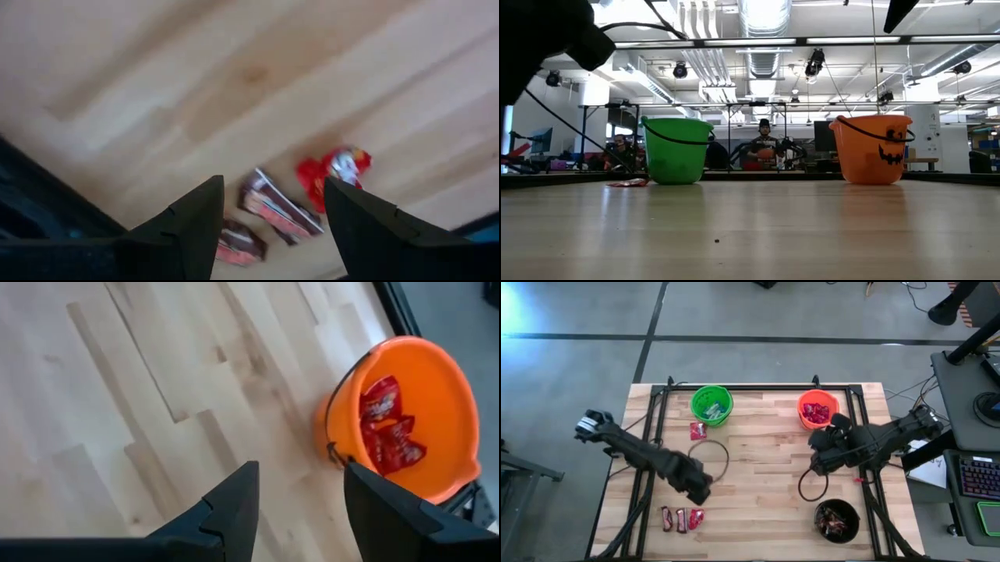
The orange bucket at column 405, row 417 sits 31 cm from the gripper's fingertips.
